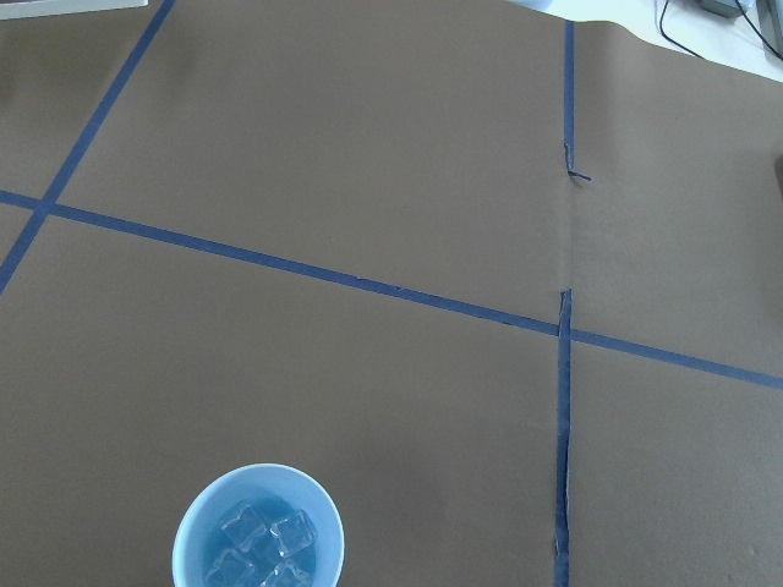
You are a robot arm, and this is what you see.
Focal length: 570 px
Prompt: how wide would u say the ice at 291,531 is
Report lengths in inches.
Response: 0.9 inches

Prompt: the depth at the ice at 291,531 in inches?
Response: 12.3 inches

